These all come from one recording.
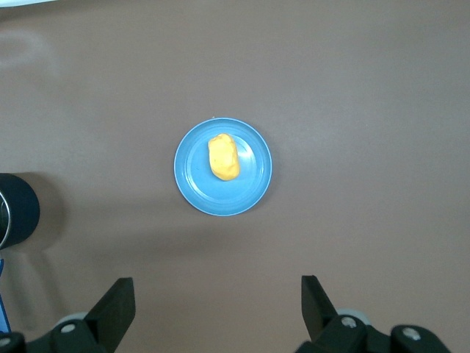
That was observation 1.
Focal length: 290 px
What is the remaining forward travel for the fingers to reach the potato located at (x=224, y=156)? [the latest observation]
Looks like 39.5 centimeters.
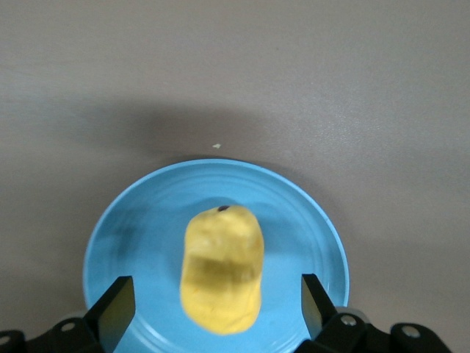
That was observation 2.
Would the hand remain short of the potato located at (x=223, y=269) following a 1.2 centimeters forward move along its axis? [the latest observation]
yes
